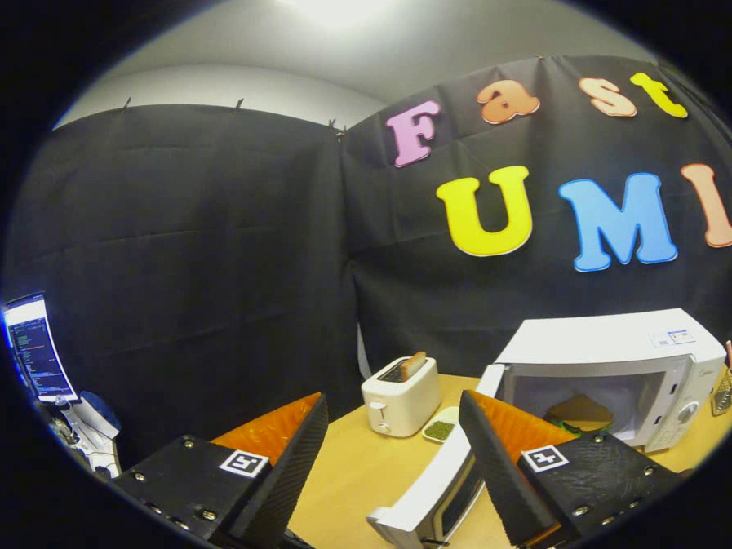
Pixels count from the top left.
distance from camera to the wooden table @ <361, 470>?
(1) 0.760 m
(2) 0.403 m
2
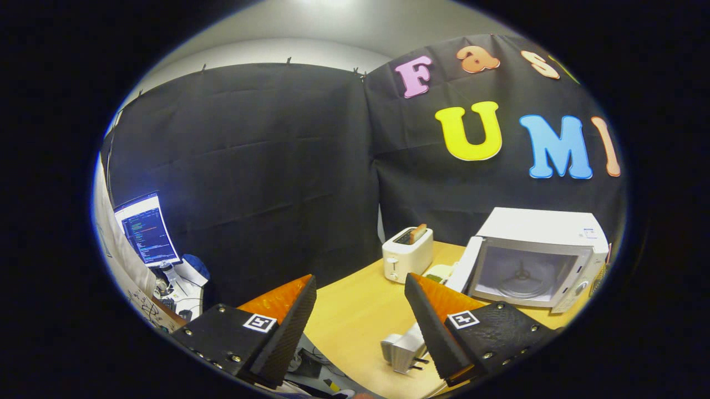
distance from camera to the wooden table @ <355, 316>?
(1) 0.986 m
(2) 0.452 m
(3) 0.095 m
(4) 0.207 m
2
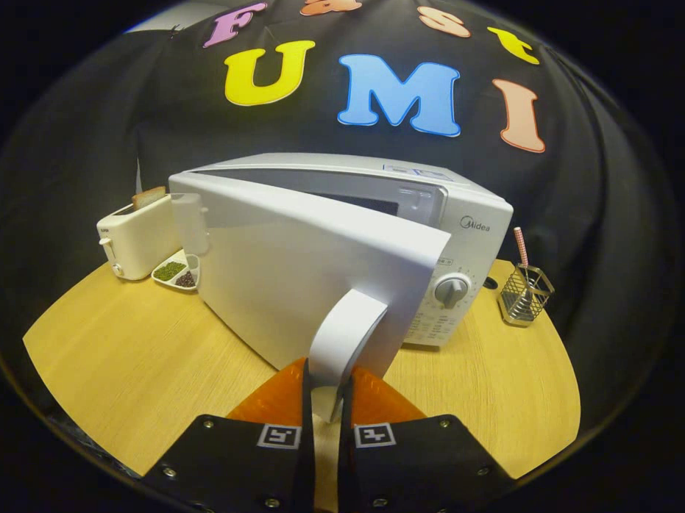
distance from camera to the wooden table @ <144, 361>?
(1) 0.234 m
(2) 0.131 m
1
